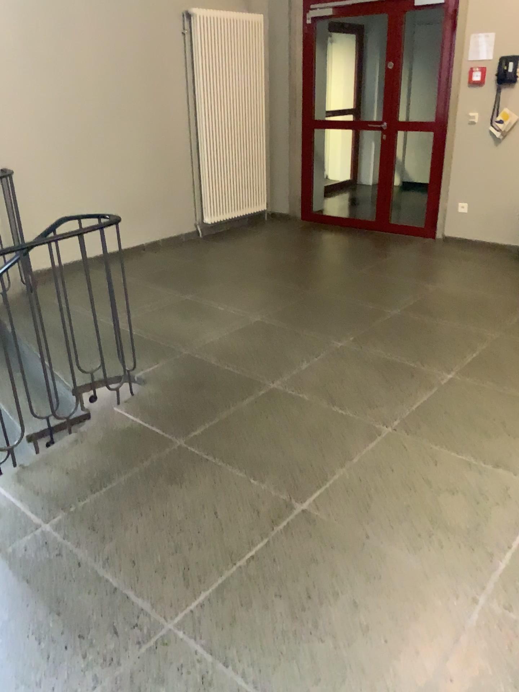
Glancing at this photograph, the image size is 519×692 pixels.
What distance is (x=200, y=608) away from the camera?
1779mm

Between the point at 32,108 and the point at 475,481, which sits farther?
the point at 32,108

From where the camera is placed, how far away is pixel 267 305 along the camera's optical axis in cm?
417

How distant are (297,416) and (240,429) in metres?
0.29

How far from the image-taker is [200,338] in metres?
3.66

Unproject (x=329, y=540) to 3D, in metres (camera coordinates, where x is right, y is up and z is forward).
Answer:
(0.25, -0.71, 2.03)

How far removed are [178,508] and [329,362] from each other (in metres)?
1.40

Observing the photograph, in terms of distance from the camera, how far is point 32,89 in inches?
178

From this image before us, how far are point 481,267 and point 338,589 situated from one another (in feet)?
12.5

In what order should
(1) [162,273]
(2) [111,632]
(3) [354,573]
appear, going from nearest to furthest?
(2) [111,632] → (3) [354,573] → (1) [162,273]

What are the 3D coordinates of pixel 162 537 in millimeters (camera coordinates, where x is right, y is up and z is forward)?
(-344, -713, 2059)

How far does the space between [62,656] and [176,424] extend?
122 centimetres

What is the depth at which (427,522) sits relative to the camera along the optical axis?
2.09 metres

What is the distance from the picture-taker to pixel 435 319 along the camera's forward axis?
152 inches

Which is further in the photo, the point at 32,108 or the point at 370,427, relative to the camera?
the point at 32,108

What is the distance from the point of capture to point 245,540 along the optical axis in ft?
6.68

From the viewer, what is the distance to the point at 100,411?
2.84m

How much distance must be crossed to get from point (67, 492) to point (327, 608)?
1135 millimetres

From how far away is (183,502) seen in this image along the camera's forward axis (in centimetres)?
224

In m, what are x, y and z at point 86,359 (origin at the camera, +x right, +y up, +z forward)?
(-0.99, -0.12, 3.32)

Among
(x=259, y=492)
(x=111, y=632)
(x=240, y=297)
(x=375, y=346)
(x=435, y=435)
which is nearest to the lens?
(x=111, y=632)

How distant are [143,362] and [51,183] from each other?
229 cm

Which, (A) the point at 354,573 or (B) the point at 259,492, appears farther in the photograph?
(B) the point at 259,492
